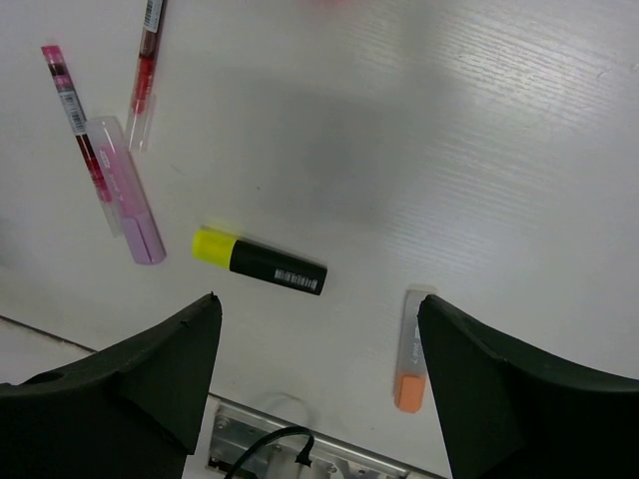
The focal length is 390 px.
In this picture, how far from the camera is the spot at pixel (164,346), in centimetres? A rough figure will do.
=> Approx. 10 cm.
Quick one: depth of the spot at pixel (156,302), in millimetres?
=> Approx. 359 mm.
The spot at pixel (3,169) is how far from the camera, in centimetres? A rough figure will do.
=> Approx. 32 cm.
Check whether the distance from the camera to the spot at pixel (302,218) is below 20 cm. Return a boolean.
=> False
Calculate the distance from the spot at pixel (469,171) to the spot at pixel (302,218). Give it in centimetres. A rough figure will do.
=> Approx. 12 cm.
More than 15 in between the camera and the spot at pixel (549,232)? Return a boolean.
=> False
